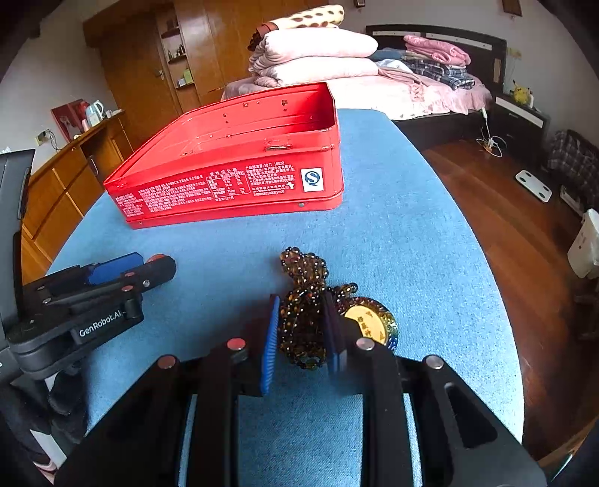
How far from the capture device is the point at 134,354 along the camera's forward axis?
0.119 m

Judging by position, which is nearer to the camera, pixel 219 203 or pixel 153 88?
pixel 219 203

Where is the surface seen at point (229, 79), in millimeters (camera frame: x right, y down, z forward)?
(-999, -2344, 2526)

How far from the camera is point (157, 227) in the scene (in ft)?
0.697

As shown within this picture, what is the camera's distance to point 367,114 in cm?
35.5

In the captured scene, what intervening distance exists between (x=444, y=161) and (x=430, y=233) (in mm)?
1371

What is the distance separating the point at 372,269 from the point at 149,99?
411.6 centimetres

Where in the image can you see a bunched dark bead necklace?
(303,270)

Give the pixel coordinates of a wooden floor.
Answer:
(524, 232)

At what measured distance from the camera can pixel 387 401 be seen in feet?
0.159

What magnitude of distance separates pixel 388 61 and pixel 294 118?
1448mm

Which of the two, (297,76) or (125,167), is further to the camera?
(297,76)

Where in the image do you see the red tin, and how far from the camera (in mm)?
(232,184), 171 mm

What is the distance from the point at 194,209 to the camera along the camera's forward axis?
0.636 ft

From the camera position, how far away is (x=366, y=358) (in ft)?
0.224

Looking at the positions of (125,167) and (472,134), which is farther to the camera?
(472,134)

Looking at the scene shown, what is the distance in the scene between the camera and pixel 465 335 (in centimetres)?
9.9

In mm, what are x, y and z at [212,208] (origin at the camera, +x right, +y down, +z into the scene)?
(-77, -33, 191)

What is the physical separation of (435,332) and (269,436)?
0.338 feet

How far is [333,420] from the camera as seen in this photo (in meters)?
0.086
